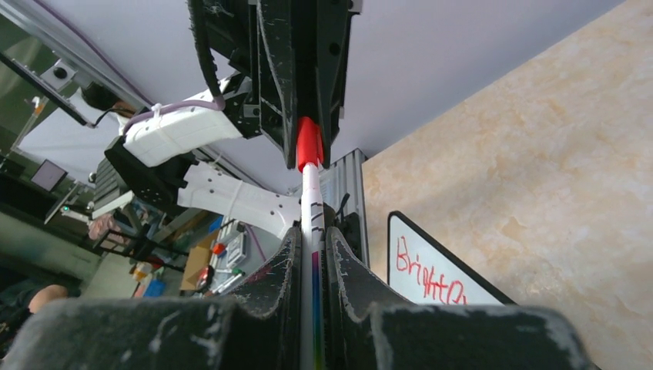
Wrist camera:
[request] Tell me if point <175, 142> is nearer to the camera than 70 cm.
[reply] Yes
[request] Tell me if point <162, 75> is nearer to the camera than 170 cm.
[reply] Yes
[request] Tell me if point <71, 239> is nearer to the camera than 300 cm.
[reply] No
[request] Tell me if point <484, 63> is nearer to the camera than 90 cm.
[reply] Yes
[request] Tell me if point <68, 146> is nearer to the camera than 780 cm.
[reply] Yes
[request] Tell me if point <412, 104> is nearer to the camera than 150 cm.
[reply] Yes
